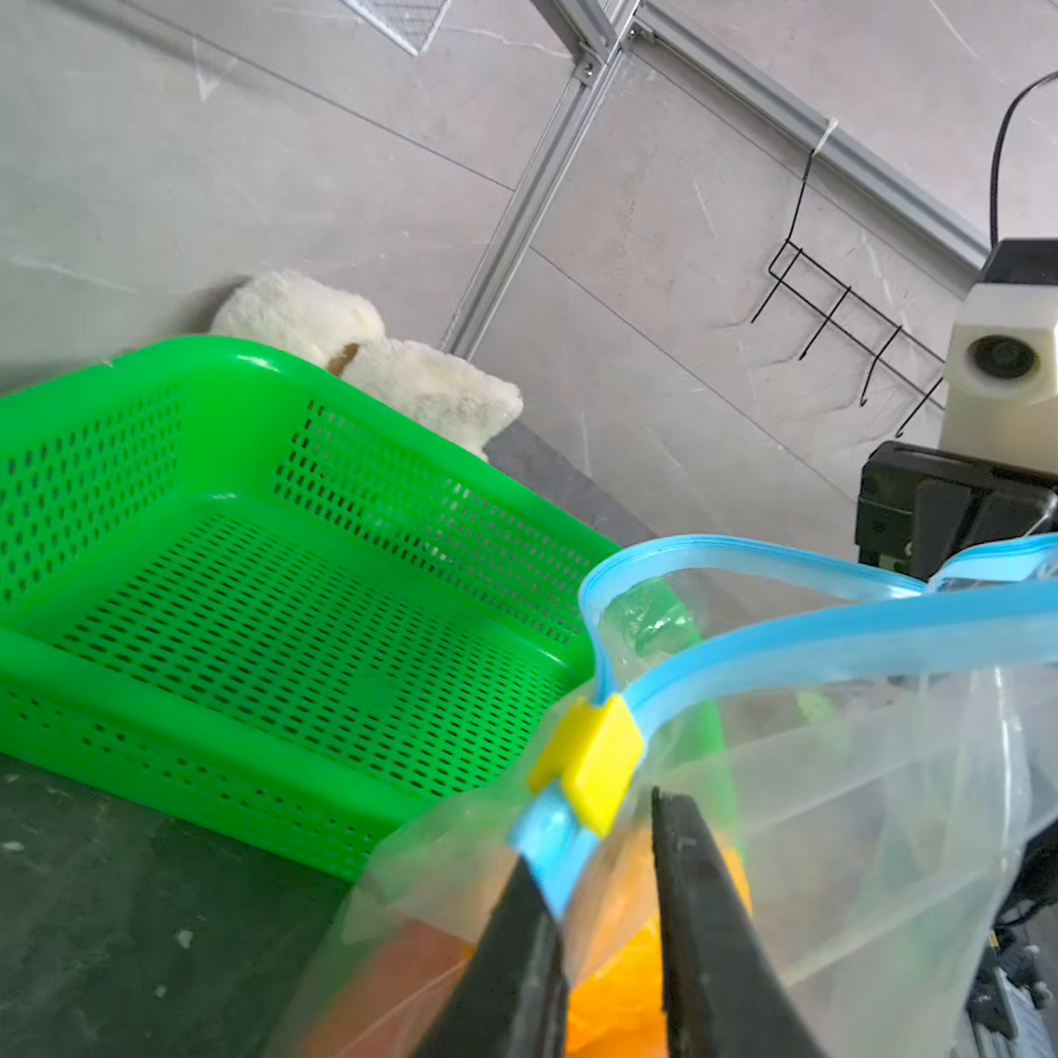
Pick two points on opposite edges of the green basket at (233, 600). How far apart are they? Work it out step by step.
Actual size ≈ 24.4 cm
Edge pixels: (125, 796), (290, 356)
Size in the image = √((290 − 125)² + (796 − 356)²) = 470 px
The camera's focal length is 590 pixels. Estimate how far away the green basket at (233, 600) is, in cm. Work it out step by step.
Depth = focal length × actual size ÷ size in the image = 590 × 24.4 ÷ 470 = 30.6 cm
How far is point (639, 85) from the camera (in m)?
0.732
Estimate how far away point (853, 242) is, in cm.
71.4
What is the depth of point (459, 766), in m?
0.347
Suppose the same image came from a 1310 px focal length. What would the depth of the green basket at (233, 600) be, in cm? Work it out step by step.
Depth = focal length × actual size ÷ size in the image = 1310 × 24.4 ÷ 470 = 68.0 cm
